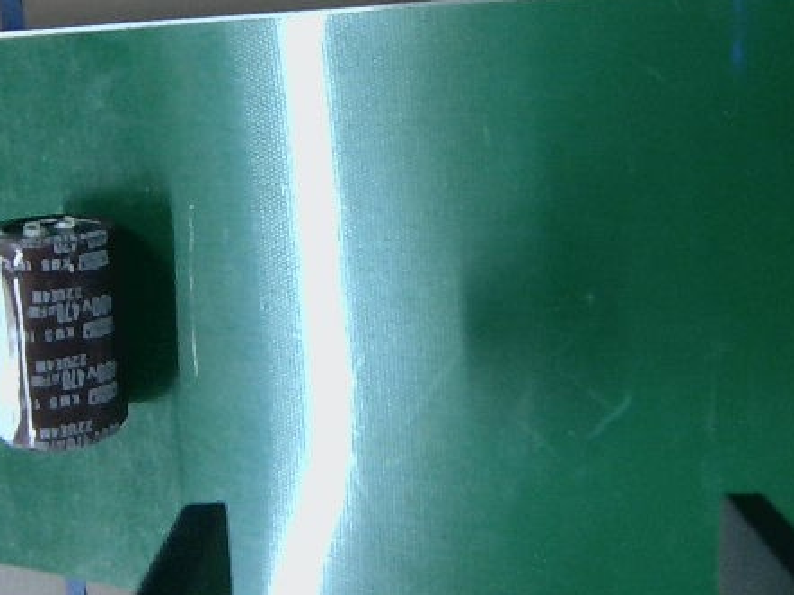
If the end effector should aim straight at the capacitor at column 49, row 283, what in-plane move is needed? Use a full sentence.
Relative to where the gripper currently aims, the capacitor at column 49, row 283 lies 96 mm to the left and 39 mm up.

